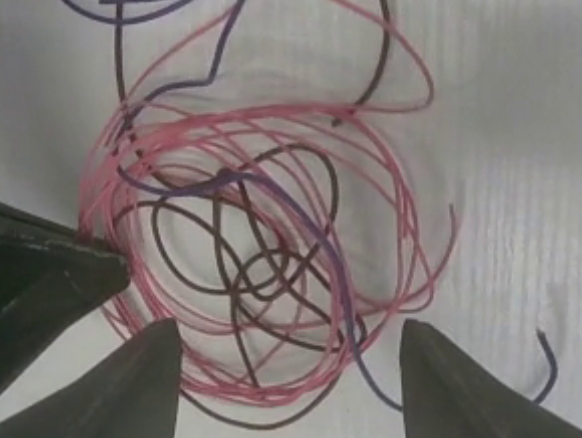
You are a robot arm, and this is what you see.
Q: What depth does the camera see the surface at (x=540, y=33) at?
A: Around 21.0 cm.
Q: depth from camera for the surface at (x=492, y=157)
A: Around 22.3 cm.
Q: Tell me how far into the scene the surface at (x=552, y=155) sits, measured from the camera.
A: Around 21.7 cm.
